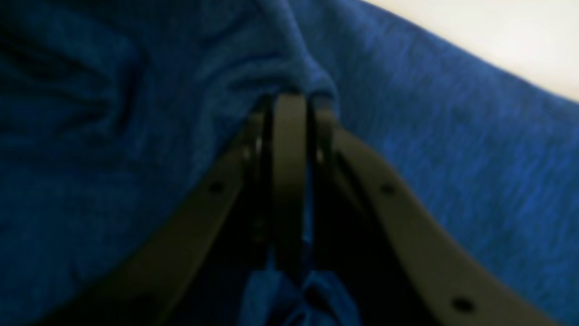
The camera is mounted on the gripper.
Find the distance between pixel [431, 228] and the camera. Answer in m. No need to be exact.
0.07 meters

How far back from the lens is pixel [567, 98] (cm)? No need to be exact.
12 centimeters

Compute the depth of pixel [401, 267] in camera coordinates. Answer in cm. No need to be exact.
6 centimeters

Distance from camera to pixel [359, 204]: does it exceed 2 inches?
yes

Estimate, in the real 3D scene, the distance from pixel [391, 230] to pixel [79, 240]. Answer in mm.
142 millimeters

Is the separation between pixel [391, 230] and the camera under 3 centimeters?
no

